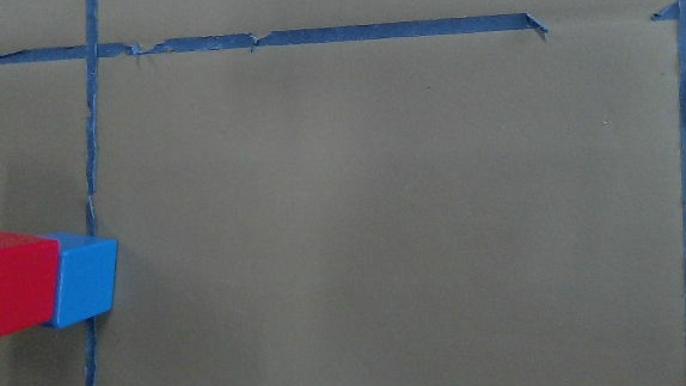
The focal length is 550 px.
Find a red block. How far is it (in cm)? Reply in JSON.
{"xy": [28, 256], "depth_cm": 31.9}
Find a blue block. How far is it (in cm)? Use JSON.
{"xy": [89, 258], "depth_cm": 36.4}
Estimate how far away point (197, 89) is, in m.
0.38
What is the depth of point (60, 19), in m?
0.41
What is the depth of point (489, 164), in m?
0.34
